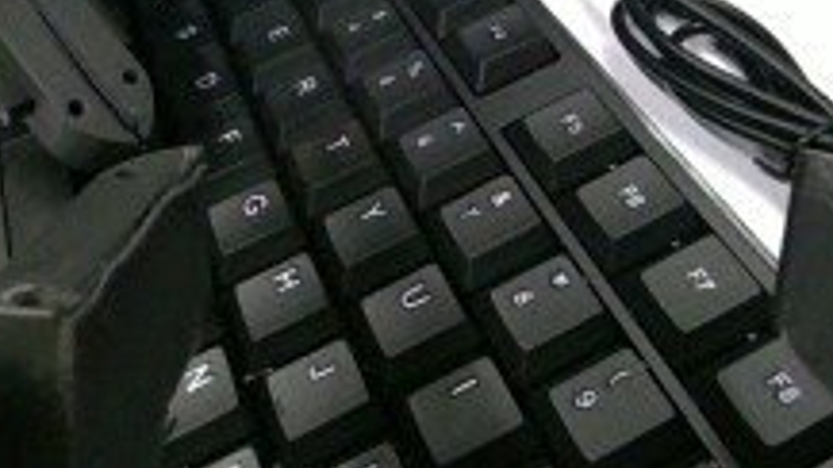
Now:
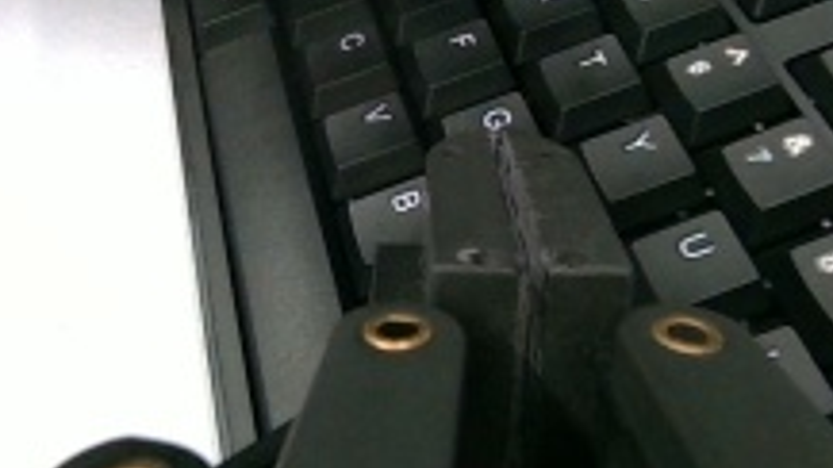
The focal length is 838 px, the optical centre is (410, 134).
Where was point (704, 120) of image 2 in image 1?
[430, 187]
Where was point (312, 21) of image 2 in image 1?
hidden
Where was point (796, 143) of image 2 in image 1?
[500, 197]
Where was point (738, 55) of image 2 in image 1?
[458, 126]
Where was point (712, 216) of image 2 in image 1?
[429, 269]
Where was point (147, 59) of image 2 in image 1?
out of view
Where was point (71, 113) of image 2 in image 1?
out of view
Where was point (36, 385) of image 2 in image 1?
out of view
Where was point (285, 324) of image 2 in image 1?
hidden
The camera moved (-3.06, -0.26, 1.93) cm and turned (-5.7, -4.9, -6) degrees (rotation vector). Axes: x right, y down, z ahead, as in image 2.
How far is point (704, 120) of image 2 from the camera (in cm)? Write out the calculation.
Same point in image 1: (430, 187)
Lens distortion: small
Corrected for the turn = (430, 187) rotated by (5.7, 4.9, 6) degrees = (501, 109)
Shift in x = 501 − 704 = -203 px
Pixels from centre = 501 − 410 = 91 px
Depth = (focal length × move right − pixels from centre × move ahead) ÷ shift = (838 × (-3.06) − 91 × 1.93) ÷ (-203) = (-2564.28 − 175.63) ÷ (-203) = -2739.91 ÷ (-203) = 13.5 cm
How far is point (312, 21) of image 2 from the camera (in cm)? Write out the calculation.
Same point in image 1: hidden, so can't triangulate
Depth by eye ≈ 16.5 cm
